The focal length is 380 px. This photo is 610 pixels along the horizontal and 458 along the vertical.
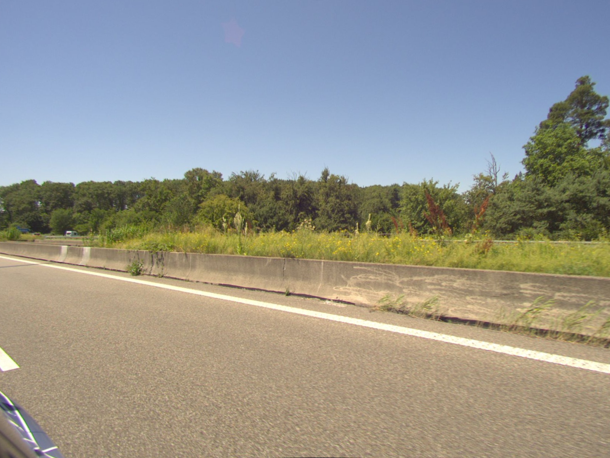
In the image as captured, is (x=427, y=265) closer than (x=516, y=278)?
No

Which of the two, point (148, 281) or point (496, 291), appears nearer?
point (496, 291)

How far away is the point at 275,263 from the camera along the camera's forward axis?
8974 millimetres

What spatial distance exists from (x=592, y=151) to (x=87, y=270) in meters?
47.4

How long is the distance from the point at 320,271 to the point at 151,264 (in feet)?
23.7

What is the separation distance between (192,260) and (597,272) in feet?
31.3

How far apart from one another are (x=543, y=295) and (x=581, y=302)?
0.45 metres

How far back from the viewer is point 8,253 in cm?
2715

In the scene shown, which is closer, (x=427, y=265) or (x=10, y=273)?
(x=427, y=265)

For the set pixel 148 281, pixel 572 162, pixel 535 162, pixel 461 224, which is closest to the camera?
pixel 148 281

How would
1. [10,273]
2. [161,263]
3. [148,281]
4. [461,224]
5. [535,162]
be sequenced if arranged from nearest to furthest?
[148,281] → [161,263] → [10,273] → [461,224] → [535,162]

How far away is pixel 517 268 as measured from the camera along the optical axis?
5.95 meters

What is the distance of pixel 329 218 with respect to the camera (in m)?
79.3

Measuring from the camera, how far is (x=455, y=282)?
6.14 meters

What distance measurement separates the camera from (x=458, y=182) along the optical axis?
105 feet

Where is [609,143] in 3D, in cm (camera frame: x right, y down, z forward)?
(5794, -1579, 7005)

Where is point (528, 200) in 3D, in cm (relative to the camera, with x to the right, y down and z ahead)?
(2161, -265, 3582)

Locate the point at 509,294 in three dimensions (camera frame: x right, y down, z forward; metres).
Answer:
(3.06, 0.95, 5.57)

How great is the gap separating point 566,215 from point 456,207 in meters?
13.3

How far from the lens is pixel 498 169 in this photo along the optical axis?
51.9 m

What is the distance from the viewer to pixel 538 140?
1665 inches

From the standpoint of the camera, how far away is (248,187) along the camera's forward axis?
7982 centimetres

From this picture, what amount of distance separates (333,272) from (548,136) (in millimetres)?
46825
